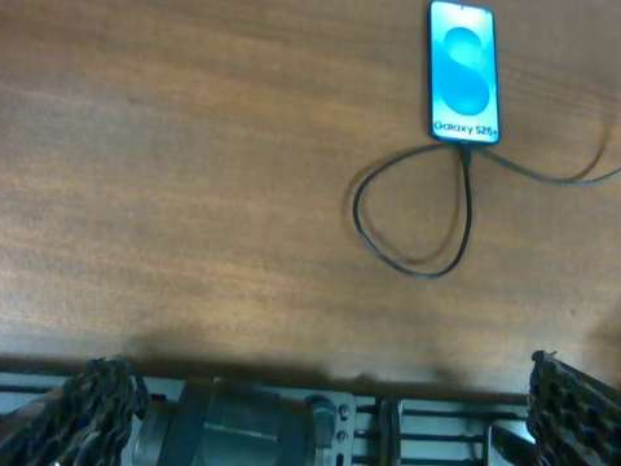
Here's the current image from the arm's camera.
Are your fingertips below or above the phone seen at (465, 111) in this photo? below
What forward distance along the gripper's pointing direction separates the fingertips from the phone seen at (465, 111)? about 36.6 centimeters
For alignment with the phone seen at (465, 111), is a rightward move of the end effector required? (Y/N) Y
